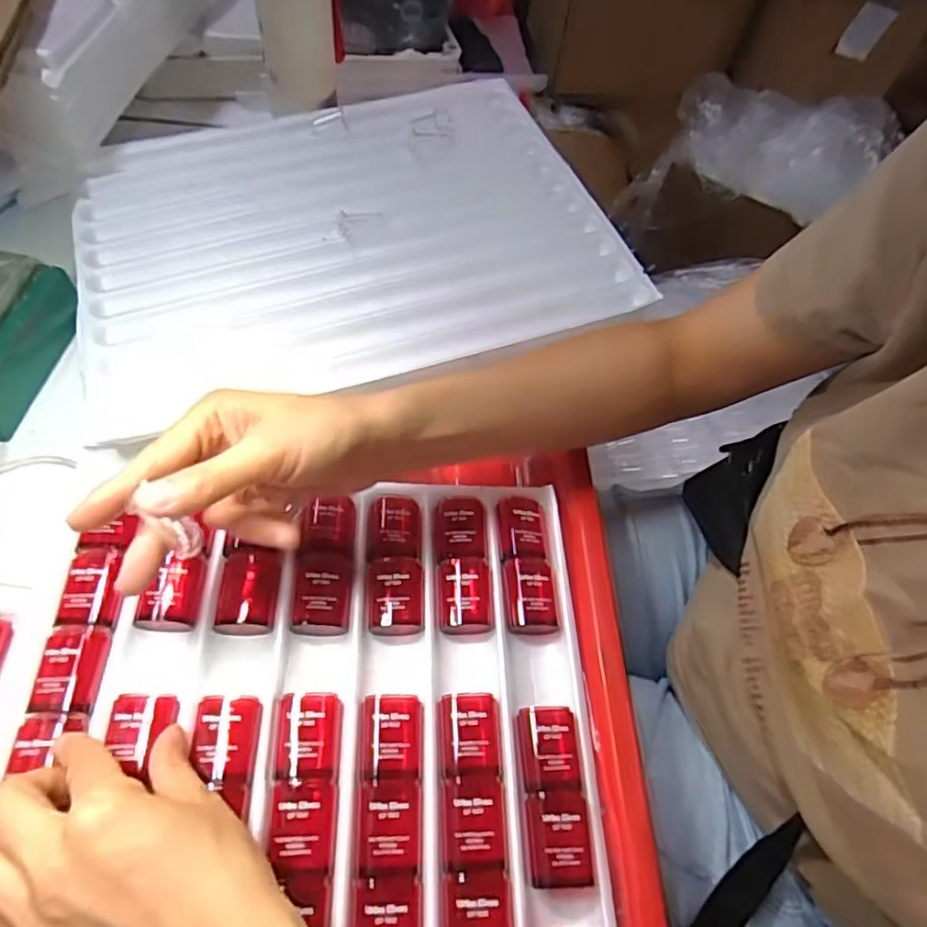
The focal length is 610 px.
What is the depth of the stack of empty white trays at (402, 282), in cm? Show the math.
Endpoints: (85, 438), (659, 296)
Real span ≈ 46.0 cm
Span in the image = √((659 − 85)² + (438 − 296)²) = 591 px
Distance = focal length × real span ÷ span in the image = 610 × 46.0 ÷ 591 = 47.5 cm
